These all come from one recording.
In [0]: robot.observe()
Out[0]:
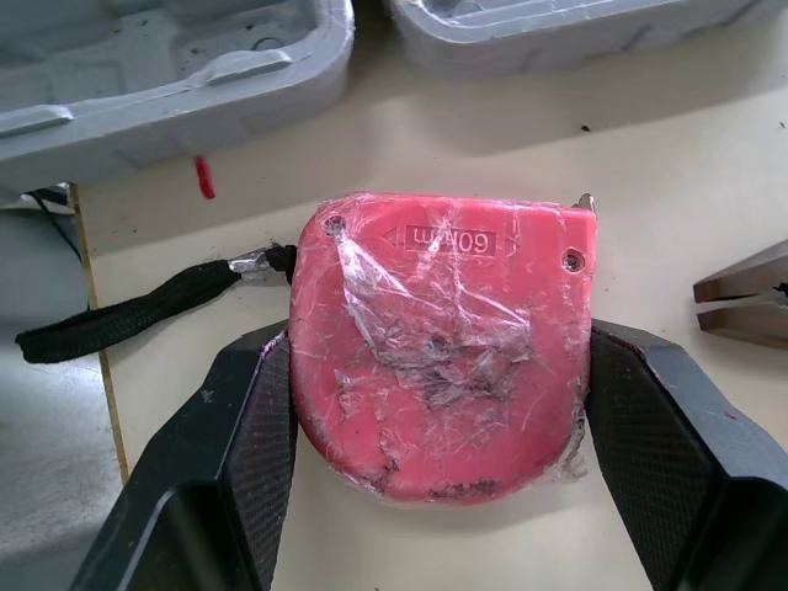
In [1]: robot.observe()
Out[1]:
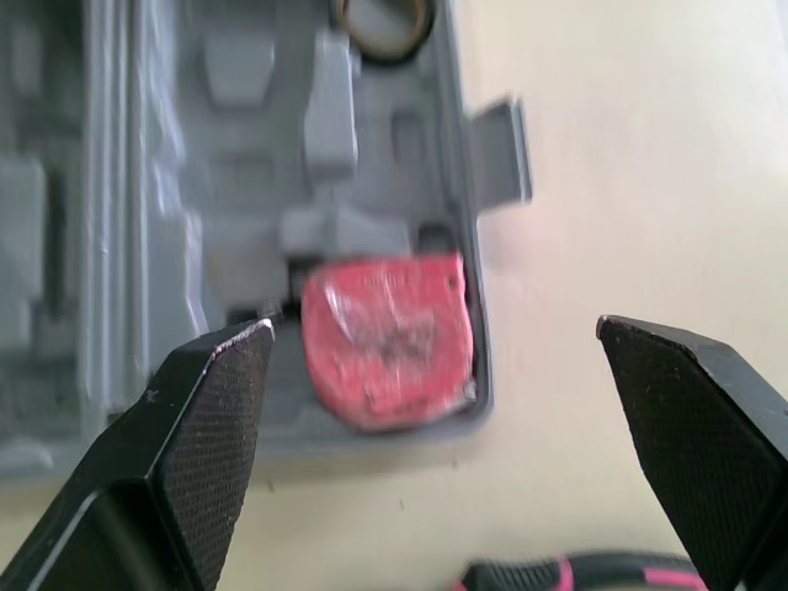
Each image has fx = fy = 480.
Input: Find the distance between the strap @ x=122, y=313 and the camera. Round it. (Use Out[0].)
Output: approx. 10 centimeters
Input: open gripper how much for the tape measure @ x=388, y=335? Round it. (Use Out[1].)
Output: approx. 6 centimeters
